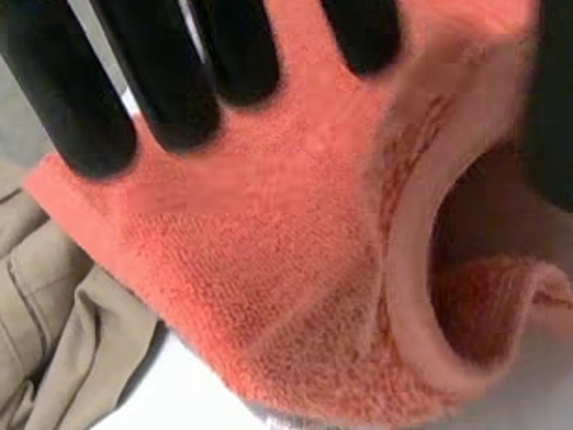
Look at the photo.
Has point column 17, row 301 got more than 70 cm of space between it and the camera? no
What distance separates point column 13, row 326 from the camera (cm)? 29.0
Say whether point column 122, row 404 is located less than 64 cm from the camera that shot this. yes
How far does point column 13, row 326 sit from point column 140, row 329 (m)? 0.051
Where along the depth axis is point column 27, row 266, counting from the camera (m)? 0.297
